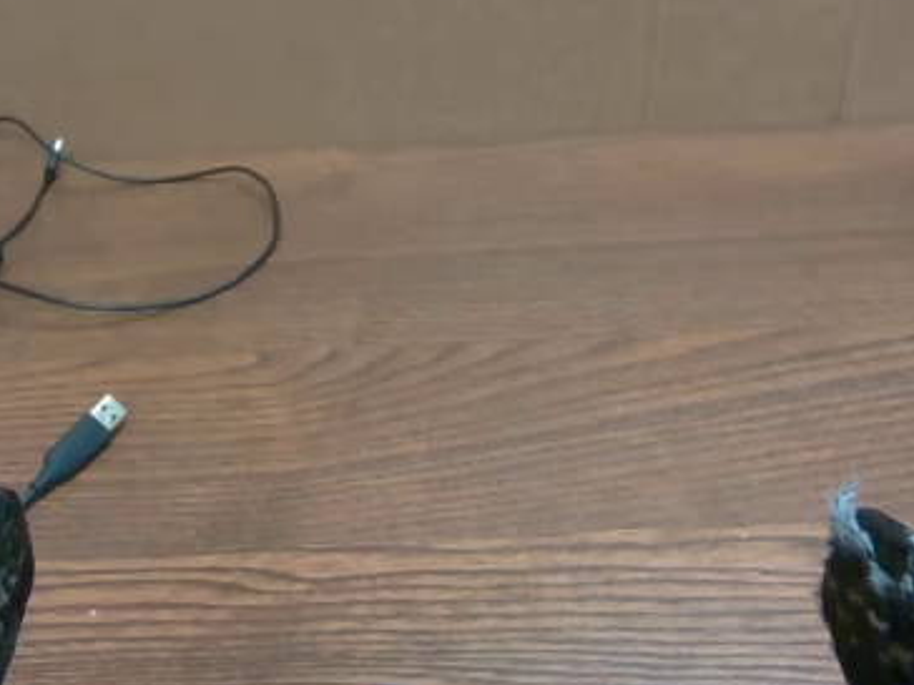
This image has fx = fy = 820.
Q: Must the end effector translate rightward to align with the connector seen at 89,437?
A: no
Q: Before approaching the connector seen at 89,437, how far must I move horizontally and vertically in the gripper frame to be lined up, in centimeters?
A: 14.7 centimeters left, 14.9 centimeters down
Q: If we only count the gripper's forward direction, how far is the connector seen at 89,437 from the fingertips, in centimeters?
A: 20.2 centimeters
